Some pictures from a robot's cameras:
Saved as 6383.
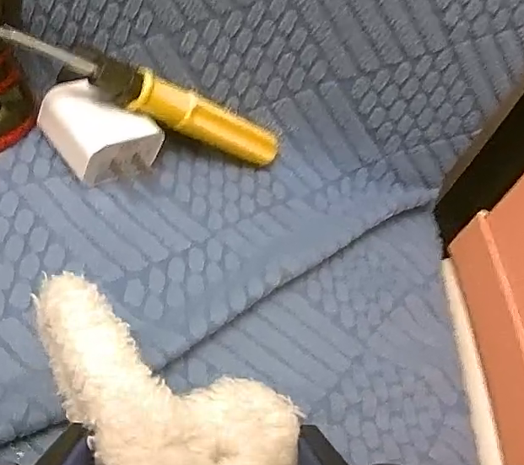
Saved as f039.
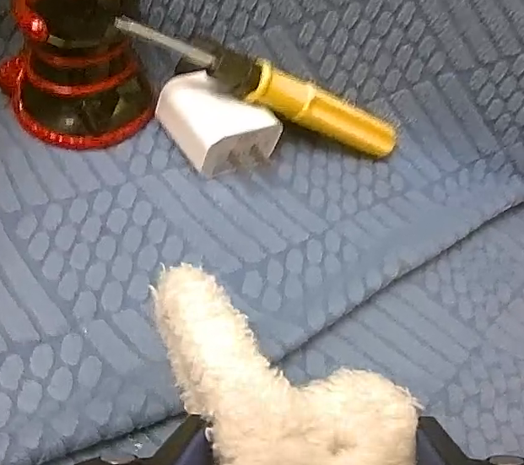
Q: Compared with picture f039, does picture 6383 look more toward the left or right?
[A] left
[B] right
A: [B] right
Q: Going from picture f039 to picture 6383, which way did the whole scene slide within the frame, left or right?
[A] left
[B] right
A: [A] left
